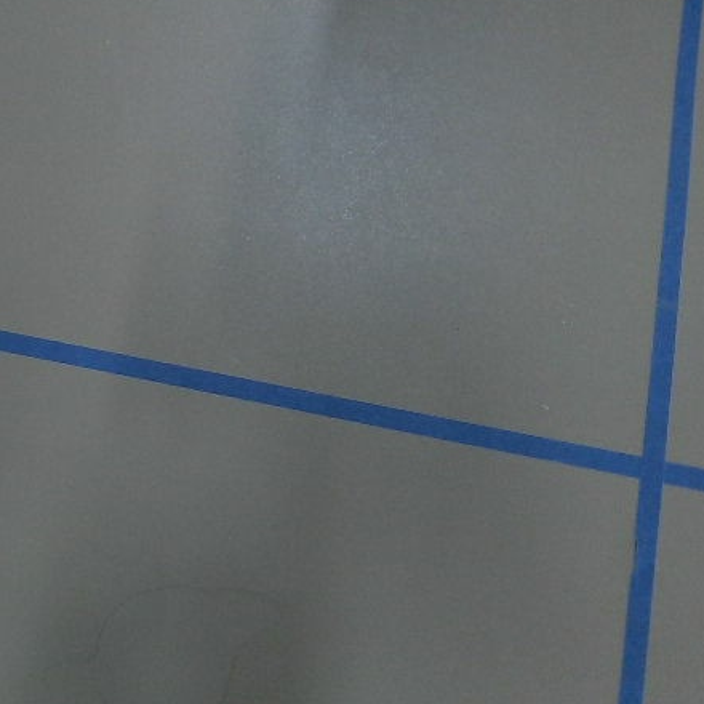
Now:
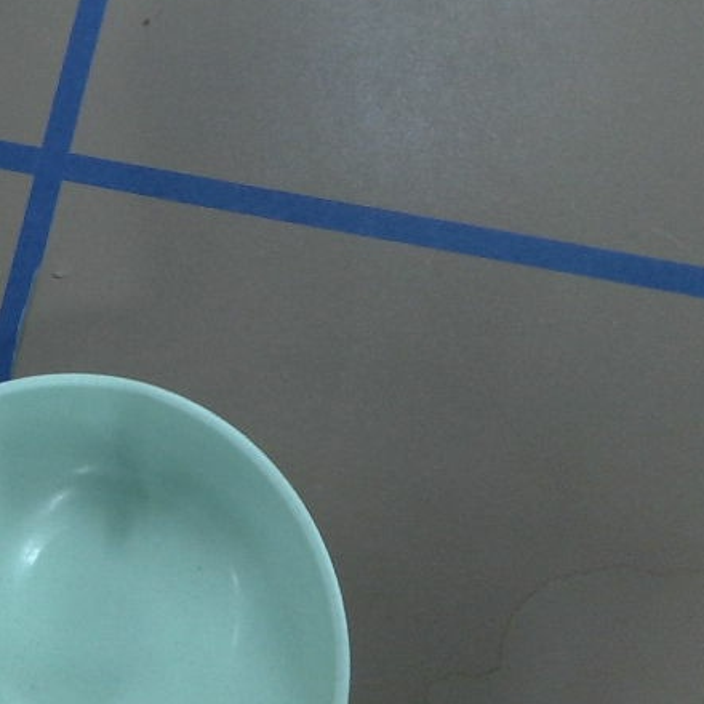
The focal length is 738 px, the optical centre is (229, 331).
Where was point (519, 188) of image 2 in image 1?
[142, 328]
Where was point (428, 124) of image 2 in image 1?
[85, 283]
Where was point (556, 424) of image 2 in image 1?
[153, 491]
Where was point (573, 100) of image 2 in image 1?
[183, 268]
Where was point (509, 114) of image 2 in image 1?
[140, 277]
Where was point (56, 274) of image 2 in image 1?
out of view
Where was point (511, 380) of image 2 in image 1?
[126, 460]
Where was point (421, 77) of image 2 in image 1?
[84, 251]
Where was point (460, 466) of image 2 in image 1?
[87, 520]
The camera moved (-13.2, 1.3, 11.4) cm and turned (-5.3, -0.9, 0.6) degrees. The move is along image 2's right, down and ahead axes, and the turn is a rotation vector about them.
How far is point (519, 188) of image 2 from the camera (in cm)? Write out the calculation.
Same point in image 1: (142, 328)
Lens distortion: small
Corrected for the turn = (142, 328) rotated by (5.3, 0.9, -0.6) degrees = (153, 260)
Disparity in x = 153 - 519 = -366 px
Pixels from centre = 153 - 229 = -76 px
Depth = (focal length × move right - pixels from centre × move ahead) / disparity = (738 × (-13.2) - (-76) × 11.4) / (-366) = (-9741.6 - (-866.4)) / (-366) = -8875.2 / (-366) = 24.2 cm
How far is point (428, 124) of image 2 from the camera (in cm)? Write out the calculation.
Same point in image 1: (85, 283)
Lens distortion: small
Corrected for the turn = (85, 283) rotated by (5.3, 0.9, -0.6) degrees = (95, 216)
Disparity in x = 95 - 428 = -333 px
Pixels from centre = 95 - 229 = -134 px
Depth = (focal length × move right - pixels from centre × move ahead) / disparity = (738 × (-13.2) - (-134) × 11.4) / (-333) = (-9741.6 - (-1527.6)) / (-333) = -8214 / (-333) = 24.7 cm
